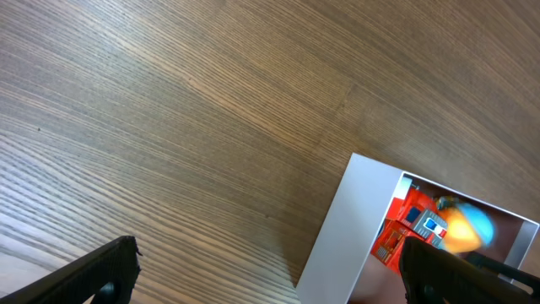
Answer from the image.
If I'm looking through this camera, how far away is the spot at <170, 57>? I'd estimate 10.6 in.
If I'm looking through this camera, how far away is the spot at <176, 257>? I'd estimate 12.0 in.
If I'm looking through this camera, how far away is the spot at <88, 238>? I'd estimate 11.1 in.
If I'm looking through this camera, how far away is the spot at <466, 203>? I'd estimate 12.3 in.
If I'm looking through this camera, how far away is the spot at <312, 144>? I'd estimate 12.4 in.
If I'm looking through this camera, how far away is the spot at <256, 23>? I'd estimate 11.0 in.
